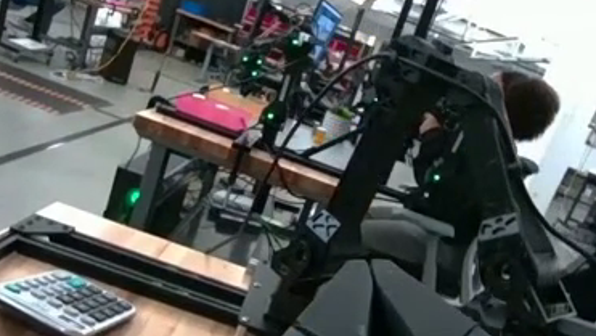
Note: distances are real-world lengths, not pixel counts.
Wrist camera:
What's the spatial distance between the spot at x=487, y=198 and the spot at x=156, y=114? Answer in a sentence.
The 3D distance between the spot at x=487, y=198 and the spot at x=156, y=114 comes to 1.41 meters.

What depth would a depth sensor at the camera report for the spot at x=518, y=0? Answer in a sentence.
The spot at x=518, y=0 appears at a camera distance of 4.66 meters.

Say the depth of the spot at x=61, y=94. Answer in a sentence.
The spot at x=61, y=94 appears at a camera distance of 4.92 meters.

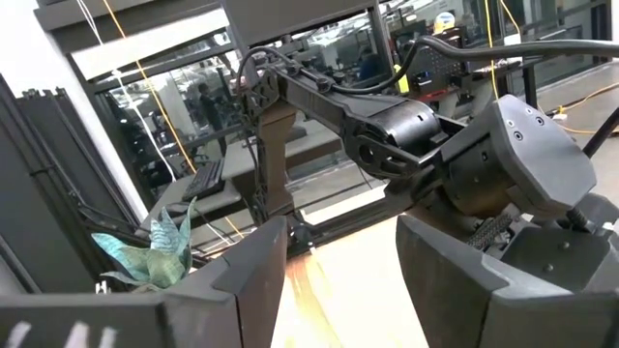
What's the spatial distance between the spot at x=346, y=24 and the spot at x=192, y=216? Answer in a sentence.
The 3D distance between the spot at x=346, y=24 and the spot at x=192, y=216 comes to 2.96 meters.

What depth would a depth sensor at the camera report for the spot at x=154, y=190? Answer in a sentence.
The spot at x=154, y=190 appears at a camera distance of 3.55 meters.

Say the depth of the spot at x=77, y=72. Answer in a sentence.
The spot at x=77, y=72 appears at a camera distance of 3.10 meters.

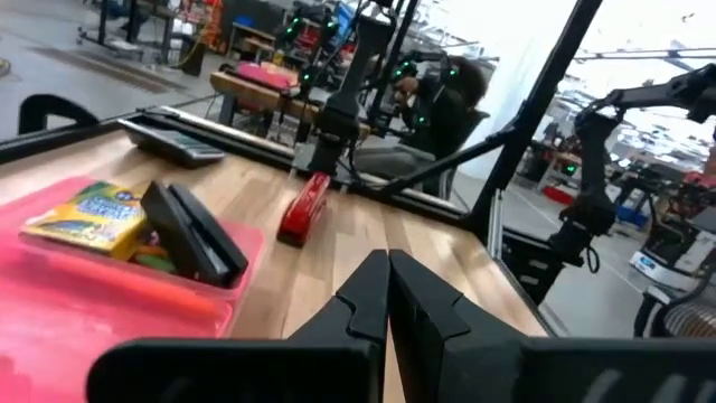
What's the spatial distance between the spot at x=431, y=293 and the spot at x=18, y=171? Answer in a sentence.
The 3D distance between the spot at x=431, y=293 and the spot at x=18, y=171 comes to 0.54 meters.

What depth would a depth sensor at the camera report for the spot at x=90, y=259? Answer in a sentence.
The spot at x=90, y=259 appears at a camera distance of 0.33 meters.

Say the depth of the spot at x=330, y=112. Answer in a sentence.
The spot at x=330, y=112 appears at a camera distance of 0.71 meters.

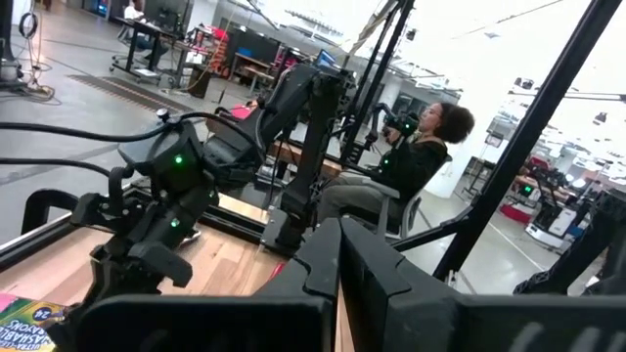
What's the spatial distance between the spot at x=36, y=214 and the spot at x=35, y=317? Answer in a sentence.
The 3D distance between the spot at x=36, y=214 and the spot at x=35, y=317 comes to 0.23 meters.

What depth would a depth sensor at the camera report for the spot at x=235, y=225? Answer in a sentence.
The spot at x=235, y=225 appears at a camera distance of 0.73 meters.

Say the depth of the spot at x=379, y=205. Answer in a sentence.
The spot at x=379, y=205 appears at a camera distance of 1.84 meters.

